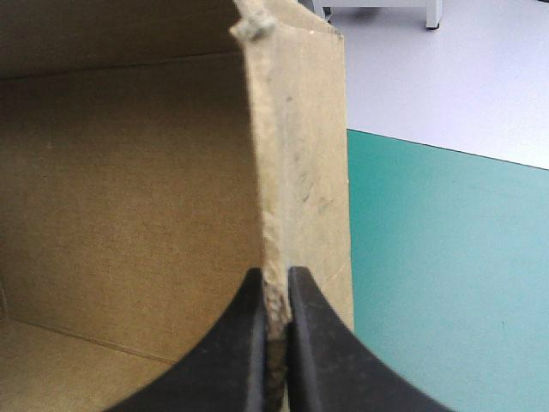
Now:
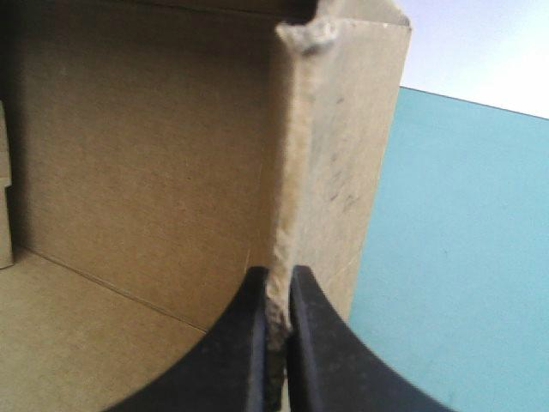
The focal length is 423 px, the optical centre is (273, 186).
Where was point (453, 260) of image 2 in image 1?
[496, 328]
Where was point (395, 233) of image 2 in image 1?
[435, 299]
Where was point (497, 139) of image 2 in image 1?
[542, 205]
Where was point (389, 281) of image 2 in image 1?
[429, 348]
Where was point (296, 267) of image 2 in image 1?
moved
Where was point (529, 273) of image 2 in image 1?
out of view
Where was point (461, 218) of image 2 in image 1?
[505, 285]
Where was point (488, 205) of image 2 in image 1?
[534, 273]
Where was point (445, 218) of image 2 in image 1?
[488, 285]
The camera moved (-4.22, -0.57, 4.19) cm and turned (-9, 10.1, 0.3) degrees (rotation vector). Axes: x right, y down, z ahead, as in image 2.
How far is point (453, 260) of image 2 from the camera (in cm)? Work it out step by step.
Same point in image 1: (496, 328)
Lens distortion: small
Without the rotation = (496, 328) rotated by (9, -10.1, -0.3) degrees = (402, 249)
Disparity in x = 402 - 453 = -51 px
Pixels from centre = 402 - 273 = 129 px
Depth = (focal length * move right - pixels from centre * move ahead) / disparity = (423 * (-4.22) - 129 * 4.19) / (-51) = (-1785.06 - 540.51) / (-51) = -2325.57 / (-51) = 45.6 cm
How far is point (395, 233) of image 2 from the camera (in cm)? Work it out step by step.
Same point in image 1: (435, 299)
Lens distortion: small
Without the rotation = (435, 299) rotated by (9, -10.1, -0.3) degrees = (351, 226)
Disparity in x = 351 - 395 = -44 px
Pixels from centre = 351 - 273 = 78 px
Depth = (focal length * move right - pixels from centre * move ahead) / disparity = (423 * (-4.22) - 78 * 4.19) / (-44) = (-1785.06 - 326.82) / (-44) = -2111.88 / (-44) = 48.0 cm
